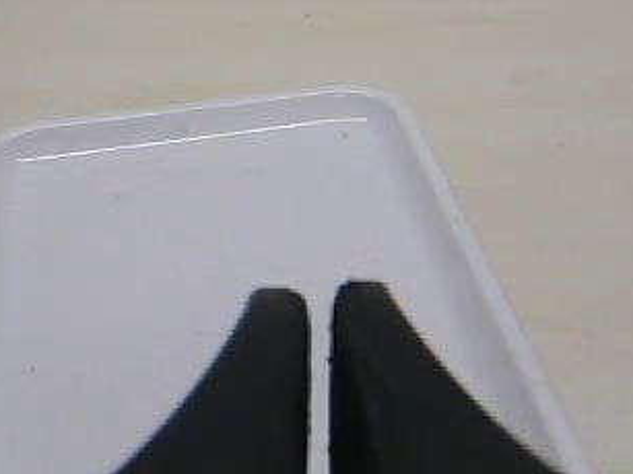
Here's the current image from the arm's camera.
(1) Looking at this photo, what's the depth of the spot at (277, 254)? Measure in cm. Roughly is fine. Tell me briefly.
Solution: The camera is separated from the spot at (277, 254) by 41 cm.
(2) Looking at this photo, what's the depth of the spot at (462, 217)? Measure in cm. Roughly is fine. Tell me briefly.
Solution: The camera is separated from the spot at (462, 217) by 41 cm.
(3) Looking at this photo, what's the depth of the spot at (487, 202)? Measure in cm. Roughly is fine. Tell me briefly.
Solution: The camera is separated from the spot at (487, 202) by 43 cm.
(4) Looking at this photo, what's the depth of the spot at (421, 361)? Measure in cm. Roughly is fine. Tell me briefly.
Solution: The camera is separated from the spot at (421, 361) by 10 cm.
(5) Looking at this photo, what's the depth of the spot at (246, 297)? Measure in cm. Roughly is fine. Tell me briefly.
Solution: The camera is separated from the spot at (246, 297) by 39 cm.
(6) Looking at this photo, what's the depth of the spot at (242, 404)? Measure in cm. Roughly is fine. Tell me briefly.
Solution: The camera is separated from the spot at (242, 404) by 9 cm.
